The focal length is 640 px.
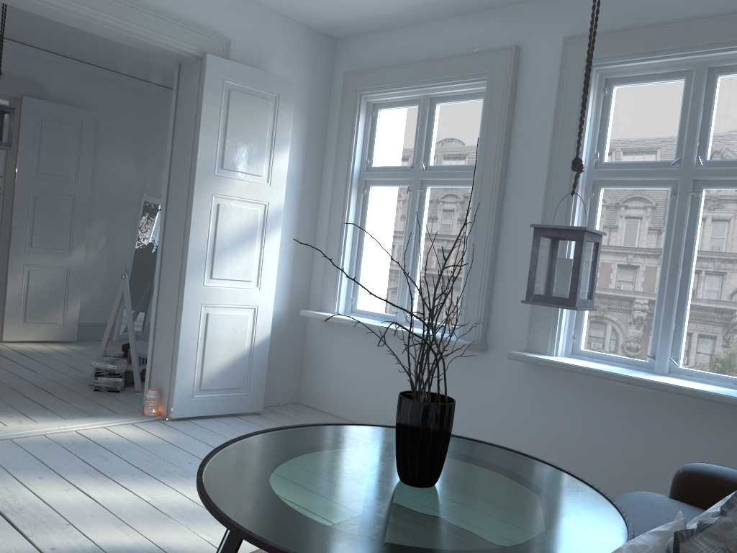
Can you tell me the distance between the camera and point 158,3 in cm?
379

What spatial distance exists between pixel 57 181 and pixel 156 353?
9.78 ft

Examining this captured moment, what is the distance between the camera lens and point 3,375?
4.83 m

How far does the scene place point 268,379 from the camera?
4.75m

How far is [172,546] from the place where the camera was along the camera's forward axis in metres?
2.45

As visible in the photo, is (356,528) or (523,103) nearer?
(356,528)

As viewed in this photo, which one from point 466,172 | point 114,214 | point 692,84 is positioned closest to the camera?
point 692,84

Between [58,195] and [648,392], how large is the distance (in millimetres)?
5595

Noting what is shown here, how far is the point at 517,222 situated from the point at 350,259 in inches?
54.8

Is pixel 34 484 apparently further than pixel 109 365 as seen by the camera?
No

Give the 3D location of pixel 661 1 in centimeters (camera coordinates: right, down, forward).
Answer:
(152, -148, 330)

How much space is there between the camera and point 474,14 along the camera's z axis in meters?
4.05

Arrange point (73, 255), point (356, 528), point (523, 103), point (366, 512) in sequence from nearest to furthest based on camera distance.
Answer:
point (356, 528) → point (366, 512) → point (523, 103) → point (73, 255)

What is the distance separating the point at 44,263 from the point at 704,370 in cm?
578

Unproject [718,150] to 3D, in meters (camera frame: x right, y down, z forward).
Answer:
(1.74, -0.68, 3.17)

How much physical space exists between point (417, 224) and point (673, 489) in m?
2.46

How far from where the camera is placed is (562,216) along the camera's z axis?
140 inches

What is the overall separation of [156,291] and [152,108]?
353cm

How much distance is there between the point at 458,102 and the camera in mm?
4208

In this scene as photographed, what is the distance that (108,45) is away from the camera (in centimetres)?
567

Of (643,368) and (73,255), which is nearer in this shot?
(643,368)

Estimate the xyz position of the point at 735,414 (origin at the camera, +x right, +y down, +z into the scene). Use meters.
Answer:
(1.73, 0.59, 3.00)

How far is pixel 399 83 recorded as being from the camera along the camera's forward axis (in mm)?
4358
